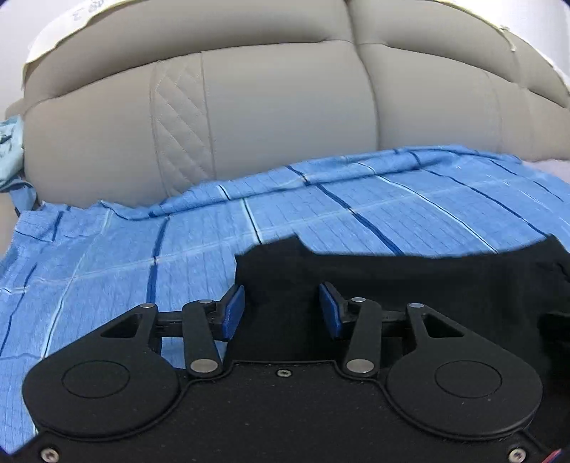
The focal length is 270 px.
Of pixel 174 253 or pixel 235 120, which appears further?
pixel 235 120

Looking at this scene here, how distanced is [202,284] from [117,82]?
372 mm

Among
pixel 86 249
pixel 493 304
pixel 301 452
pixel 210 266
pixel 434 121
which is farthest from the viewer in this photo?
pixel 434 121

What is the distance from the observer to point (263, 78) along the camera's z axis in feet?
1.226

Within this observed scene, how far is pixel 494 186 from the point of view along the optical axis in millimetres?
336

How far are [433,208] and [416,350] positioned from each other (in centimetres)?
26.8

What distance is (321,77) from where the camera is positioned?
40.2 centimetres

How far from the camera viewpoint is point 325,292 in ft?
0.431

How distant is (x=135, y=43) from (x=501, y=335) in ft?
1.939

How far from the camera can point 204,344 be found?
7.0 centimetres

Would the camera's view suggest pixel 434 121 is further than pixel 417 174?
Yes

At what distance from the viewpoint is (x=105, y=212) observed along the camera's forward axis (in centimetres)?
34.5

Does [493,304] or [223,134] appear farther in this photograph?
[223,134]

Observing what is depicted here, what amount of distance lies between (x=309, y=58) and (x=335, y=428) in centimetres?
48.3

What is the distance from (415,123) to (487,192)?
213 millimetres

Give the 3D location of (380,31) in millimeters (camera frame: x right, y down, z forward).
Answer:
(198, -405, 424)

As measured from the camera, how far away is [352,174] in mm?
389

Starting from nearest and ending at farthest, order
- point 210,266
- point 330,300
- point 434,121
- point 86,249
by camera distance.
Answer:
point 330,300, point 210,266, point 86,249, point 434,121

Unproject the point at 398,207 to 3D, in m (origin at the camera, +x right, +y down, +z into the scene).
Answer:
(0.132, -0.019, 0.291)

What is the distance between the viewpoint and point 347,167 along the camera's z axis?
0.399 meters

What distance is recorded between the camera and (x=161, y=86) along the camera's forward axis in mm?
338

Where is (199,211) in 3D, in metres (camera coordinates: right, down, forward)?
(-0.113, -0.017, 0.336)

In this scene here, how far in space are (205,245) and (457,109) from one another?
0.574 metres
